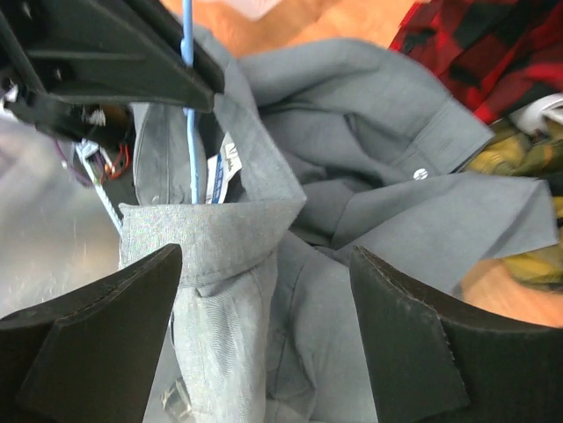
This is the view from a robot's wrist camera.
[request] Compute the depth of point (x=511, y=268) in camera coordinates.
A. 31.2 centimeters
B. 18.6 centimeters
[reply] A.
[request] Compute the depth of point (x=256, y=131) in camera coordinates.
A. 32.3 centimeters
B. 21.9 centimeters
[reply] B.
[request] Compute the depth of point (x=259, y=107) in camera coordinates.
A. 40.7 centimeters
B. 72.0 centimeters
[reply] A.
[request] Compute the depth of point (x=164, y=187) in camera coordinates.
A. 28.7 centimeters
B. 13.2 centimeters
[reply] A.
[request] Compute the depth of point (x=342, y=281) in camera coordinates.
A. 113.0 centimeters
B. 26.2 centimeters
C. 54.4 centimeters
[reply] B.
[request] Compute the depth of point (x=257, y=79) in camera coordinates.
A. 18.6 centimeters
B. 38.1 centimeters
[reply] B.
